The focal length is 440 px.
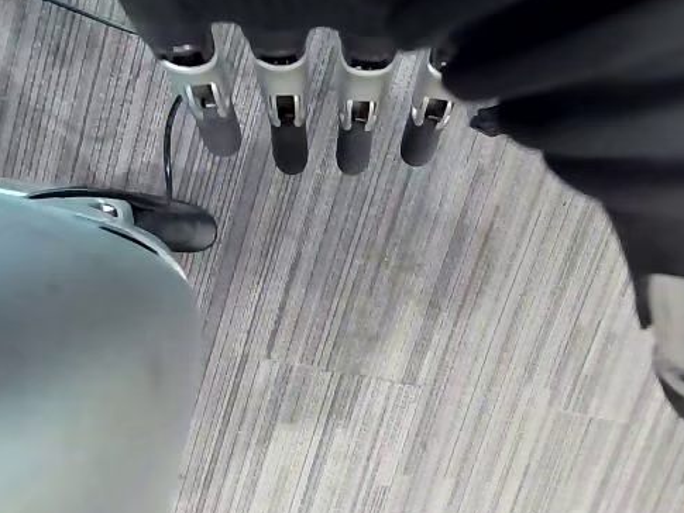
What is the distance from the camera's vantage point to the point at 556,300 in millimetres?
850

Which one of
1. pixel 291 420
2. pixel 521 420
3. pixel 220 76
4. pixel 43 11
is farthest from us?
pixel 521 420

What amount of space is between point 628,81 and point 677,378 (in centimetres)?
8.9

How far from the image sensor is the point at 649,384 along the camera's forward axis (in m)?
1.018

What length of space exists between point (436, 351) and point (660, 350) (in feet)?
2.239

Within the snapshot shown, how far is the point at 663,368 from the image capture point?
107 millimetres

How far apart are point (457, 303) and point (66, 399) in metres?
0.685

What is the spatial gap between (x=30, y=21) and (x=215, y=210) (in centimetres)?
28.6

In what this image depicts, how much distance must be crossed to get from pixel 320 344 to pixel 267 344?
0.282 ft

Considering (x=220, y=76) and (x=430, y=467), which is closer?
(x=220, y=76)

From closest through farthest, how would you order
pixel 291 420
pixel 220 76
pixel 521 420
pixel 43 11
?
pixel 220 76 → pixel 43 11 → pixel 291 420 → pixel 521 420

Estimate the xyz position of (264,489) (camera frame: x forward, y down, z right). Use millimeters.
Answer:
(687, 380, -126)

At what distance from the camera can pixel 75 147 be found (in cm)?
53.2

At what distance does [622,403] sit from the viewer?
99.3cm

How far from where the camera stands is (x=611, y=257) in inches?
34.86

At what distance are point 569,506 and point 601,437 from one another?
0.175 meters

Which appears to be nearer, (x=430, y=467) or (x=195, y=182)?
(x=195, y=182)

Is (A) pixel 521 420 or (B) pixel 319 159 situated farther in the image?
(A) pixel 521 420

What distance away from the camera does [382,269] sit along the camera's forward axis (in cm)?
69.7

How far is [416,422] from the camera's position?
0.775 meters

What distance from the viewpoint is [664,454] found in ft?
3.629

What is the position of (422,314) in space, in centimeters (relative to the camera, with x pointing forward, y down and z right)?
(74.1, 9.9, 13.4)

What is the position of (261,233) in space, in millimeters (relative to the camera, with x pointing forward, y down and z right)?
(624, -32, -115)
